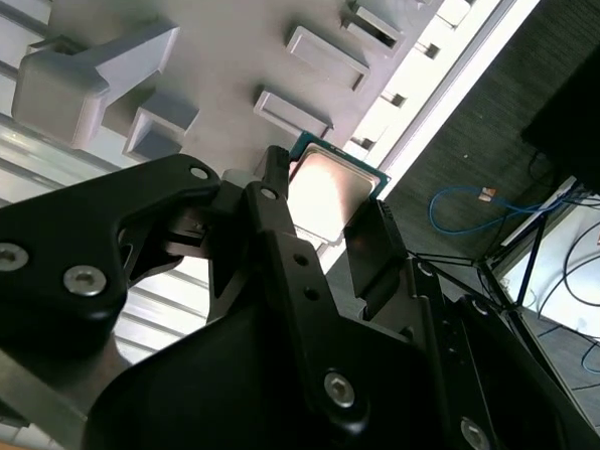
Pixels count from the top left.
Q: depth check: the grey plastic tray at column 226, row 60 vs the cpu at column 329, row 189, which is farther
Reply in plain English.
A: Farther: the grey plastic tray
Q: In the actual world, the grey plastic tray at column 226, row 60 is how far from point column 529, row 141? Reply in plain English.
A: The distance is about 1157 millimetres.
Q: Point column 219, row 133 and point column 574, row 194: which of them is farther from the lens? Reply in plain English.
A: Point column 574, row 194 is further.
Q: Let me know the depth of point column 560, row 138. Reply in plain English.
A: About 1066 millimetres.
